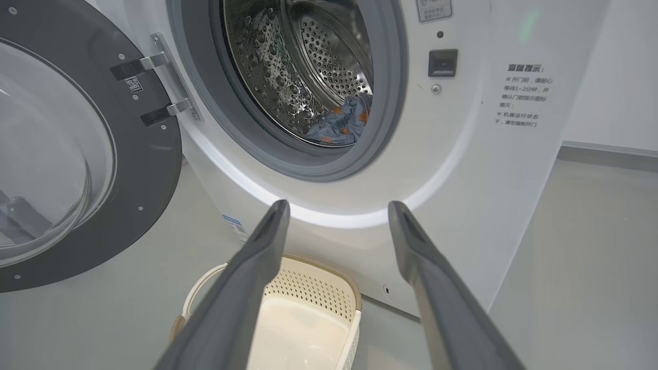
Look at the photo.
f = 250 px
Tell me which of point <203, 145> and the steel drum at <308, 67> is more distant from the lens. the steel drum at <308, 67>
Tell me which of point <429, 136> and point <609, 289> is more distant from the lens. point <609, 289>
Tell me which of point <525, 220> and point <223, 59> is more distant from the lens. point <223, 59>
